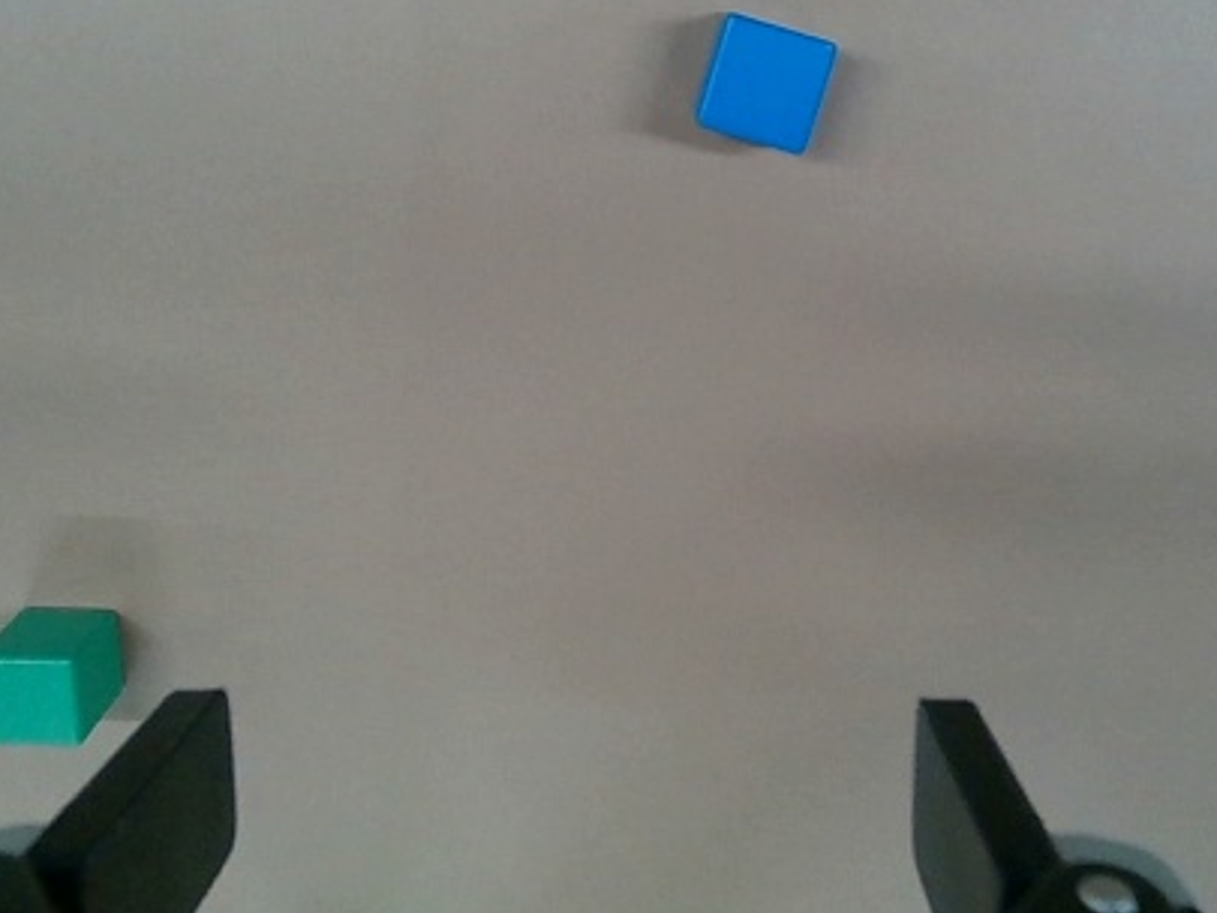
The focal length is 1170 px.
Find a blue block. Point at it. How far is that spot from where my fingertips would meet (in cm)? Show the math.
Where the fingertips would meet: at (586, 728), depth ≈ 16.4 cm
Blue block: at (764, 82), depth ≈ 49.7 cm
Ahead = object depth - fingertip depth = 49.7 - 16.4 = 33.3 cm
Right of the fingertips ≈ 5.4 cm
Down from the fingertips ≈ -15.5 cm
Straight-line distance = sqrt(ahead^2 + right^2 + down^2) = sqrt(33.3^2 + 5.4^2 + (-15.5)^2) = 37.1 cm
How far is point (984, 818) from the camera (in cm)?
11.8
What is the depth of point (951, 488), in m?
0.60
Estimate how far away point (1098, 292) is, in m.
0.57
